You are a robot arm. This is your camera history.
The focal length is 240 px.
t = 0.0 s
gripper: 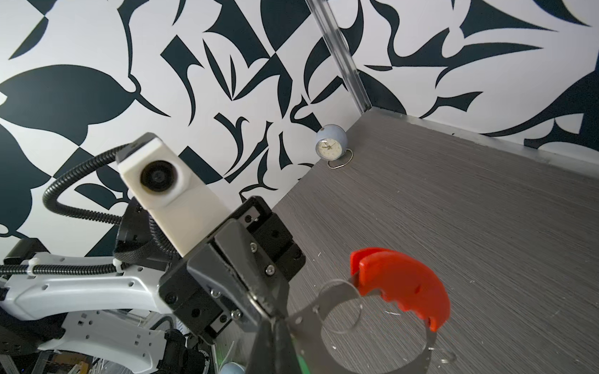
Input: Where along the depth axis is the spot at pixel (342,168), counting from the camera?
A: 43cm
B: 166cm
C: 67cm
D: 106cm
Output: C
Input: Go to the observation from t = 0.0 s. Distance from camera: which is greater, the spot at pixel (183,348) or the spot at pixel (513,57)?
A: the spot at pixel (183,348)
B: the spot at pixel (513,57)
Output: A
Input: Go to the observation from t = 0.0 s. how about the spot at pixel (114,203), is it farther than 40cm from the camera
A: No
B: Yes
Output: B
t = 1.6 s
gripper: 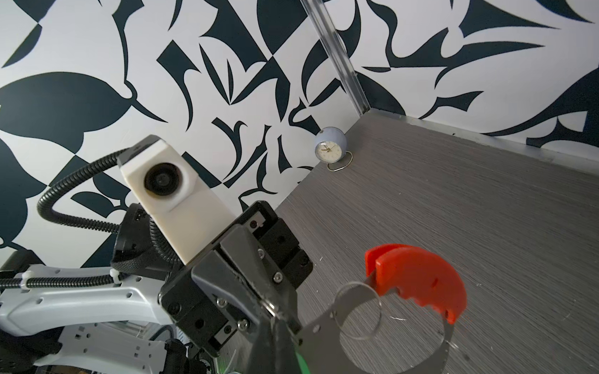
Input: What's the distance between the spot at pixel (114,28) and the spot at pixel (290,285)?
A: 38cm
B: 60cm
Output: B
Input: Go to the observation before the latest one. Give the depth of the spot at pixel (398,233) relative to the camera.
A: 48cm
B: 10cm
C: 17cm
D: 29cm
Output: A
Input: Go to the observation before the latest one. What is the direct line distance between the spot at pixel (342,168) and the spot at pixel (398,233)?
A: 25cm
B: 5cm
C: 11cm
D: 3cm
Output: A
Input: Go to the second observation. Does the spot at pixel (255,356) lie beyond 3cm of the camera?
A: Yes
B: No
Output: A
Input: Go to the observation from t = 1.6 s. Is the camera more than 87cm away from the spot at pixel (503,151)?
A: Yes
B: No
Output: B
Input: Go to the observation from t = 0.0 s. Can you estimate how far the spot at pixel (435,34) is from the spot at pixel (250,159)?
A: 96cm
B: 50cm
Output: B
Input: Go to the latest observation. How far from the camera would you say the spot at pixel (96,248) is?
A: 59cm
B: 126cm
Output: A
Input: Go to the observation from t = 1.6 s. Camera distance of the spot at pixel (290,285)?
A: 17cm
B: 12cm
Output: A
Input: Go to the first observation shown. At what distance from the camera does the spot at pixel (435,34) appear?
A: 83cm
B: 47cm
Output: B
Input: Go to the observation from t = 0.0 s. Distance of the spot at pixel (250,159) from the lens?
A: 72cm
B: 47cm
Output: A
